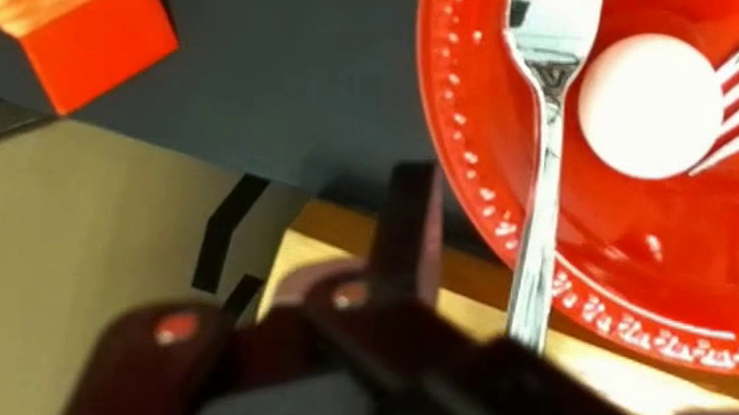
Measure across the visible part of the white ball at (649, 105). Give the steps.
Real size: about 4.1 cm
Opposite edges: (649, 33), (649, 179)
Apparent size = 179 - 33 = 146 px
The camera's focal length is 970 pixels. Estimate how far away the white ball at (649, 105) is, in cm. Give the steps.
Distance from the camera = focal length * real size / apparent size = 970 * 4.1 / 146 = 27.2 cm
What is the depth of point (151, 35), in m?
0.289
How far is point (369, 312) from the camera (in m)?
0.112
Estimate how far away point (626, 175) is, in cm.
28.2
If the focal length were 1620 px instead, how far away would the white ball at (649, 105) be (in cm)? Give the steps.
Distance from the camera = focal length * real size / apparent size = 1620 * 4.1 / 146 = 45.5 cm
